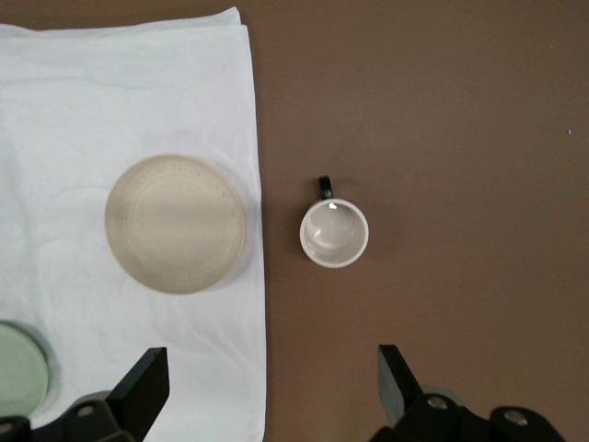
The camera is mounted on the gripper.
Need depth of pixel (274, 411) from the camera. Answer: 0.633m
At what distance from the camera does pixel (306, 167) appear? Answer: 0.560m
Straight-line distance, pixel (340, 367) to pixel (105, 131)? Answer: 0.551m
Can you tell how far pixel (123, 215) is from the camera? Answer: 0.576m
